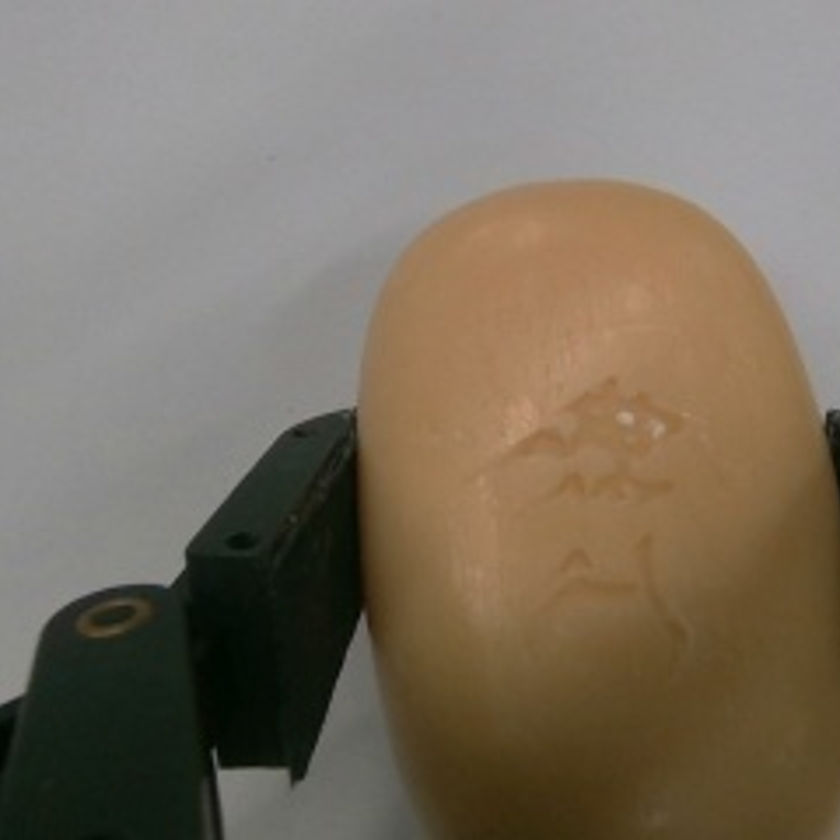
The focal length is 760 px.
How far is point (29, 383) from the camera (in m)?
0.14
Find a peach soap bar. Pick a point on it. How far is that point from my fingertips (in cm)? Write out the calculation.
Where the fingertips would meet: pixel (579, 470), depth ≈ 11.4 cm
Peach soap bar: pixel (610, 600), depth ≈ 7.5 cm
Ahead = object depth − fingertip depth = 7.5 − 11.4 = -3.9 cm
Right of the fingertips ≈ 0.0 cm
Down from the fingertips ≈ 1.0 cm
Distance = √(ahead² + right² + down²) = √((-3.9)² + 0.0² + 1.0²) = 4.0 cm
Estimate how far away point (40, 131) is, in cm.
15.0
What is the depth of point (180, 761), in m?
0.05
